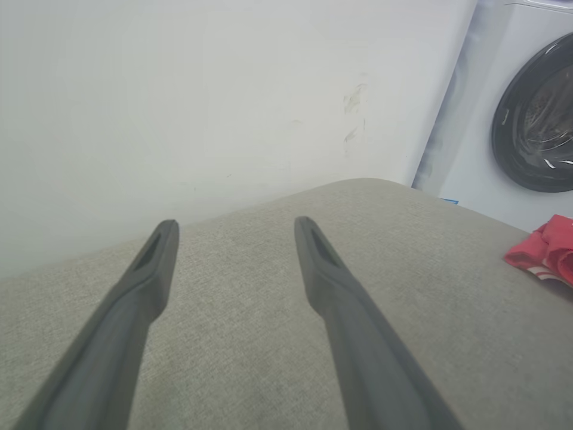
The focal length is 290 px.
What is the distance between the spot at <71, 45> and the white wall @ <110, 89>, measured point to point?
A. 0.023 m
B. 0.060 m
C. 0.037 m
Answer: B
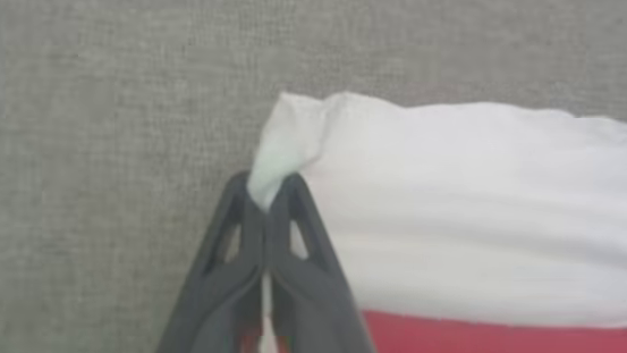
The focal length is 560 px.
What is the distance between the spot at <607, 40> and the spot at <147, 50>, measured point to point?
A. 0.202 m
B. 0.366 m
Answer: A
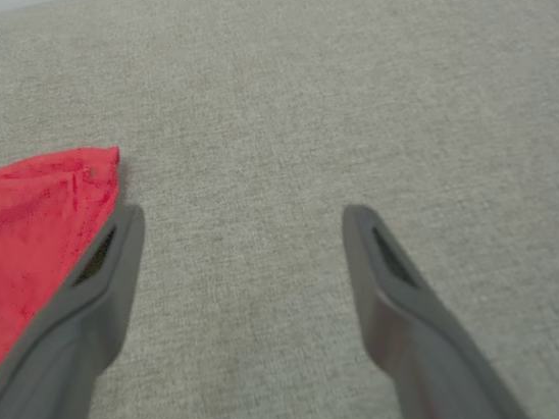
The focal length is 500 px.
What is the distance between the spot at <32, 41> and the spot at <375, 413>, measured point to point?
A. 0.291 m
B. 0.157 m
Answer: A
